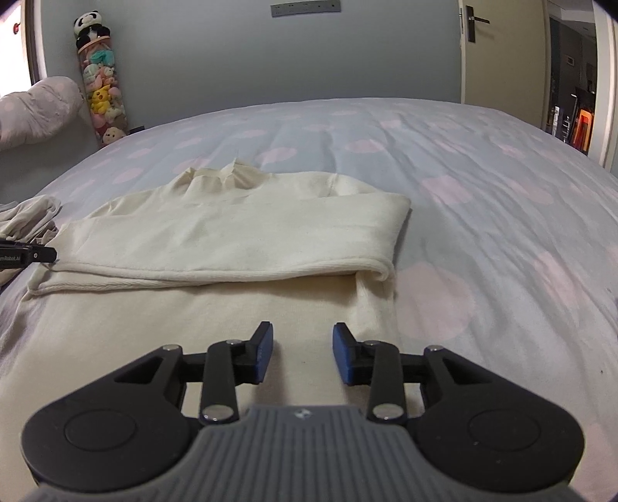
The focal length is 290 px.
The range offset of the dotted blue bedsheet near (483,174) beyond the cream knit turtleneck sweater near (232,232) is 3.4 inches.
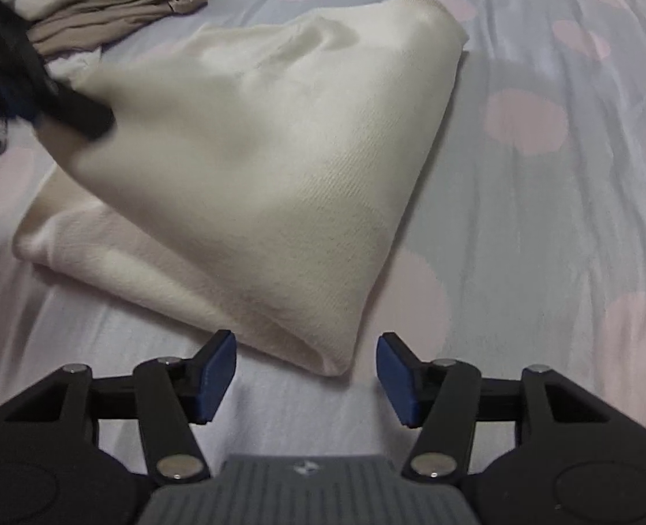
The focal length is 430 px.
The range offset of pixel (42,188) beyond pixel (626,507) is 6.6 inches.
